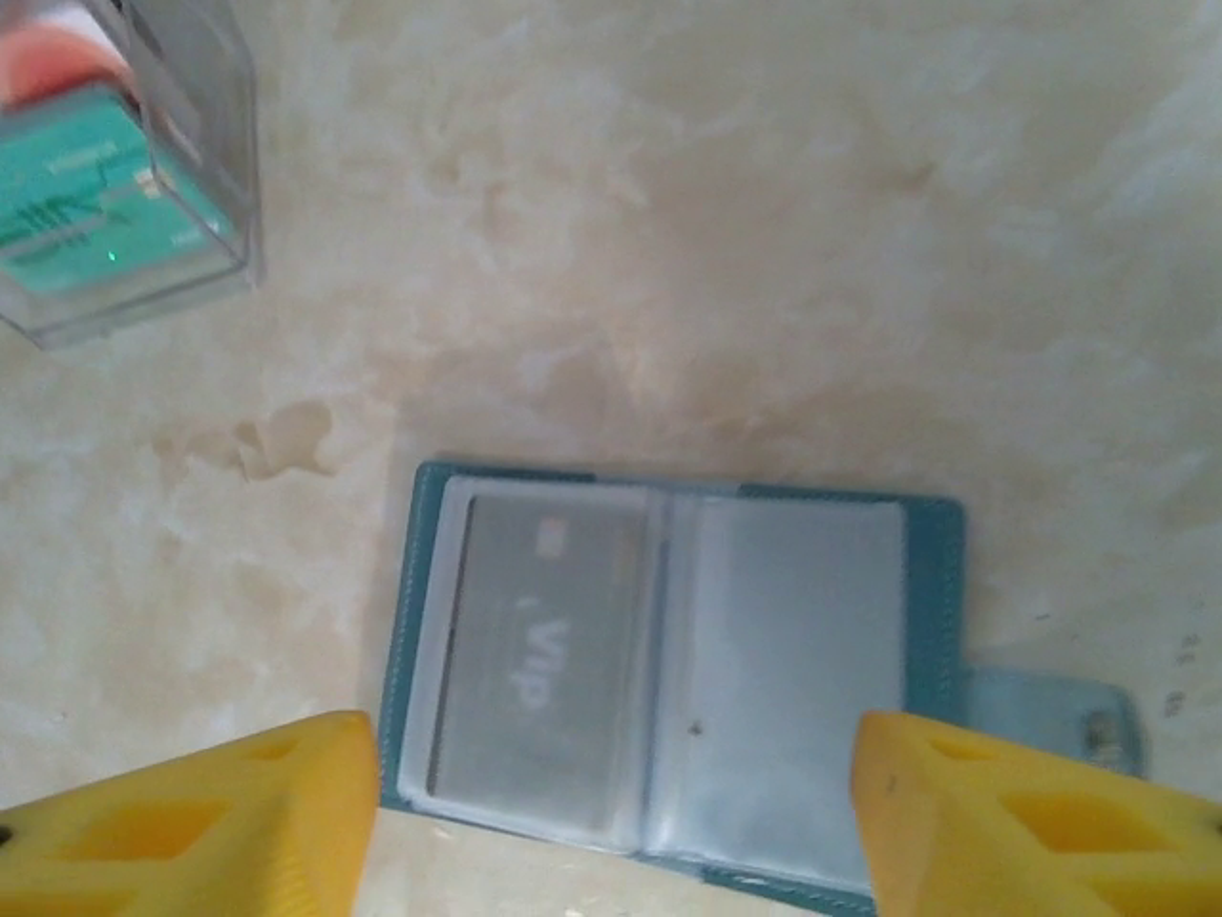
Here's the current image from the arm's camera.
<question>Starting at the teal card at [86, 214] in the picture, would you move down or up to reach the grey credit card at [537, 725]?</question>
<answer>Down.</answer>
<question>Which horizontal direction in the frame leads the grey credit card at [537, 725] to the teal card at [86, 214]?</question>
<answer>Left.</answer>
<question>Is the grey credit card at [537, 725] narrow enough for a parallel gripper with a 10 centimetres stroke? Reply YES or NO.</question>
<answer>YES.</answer>
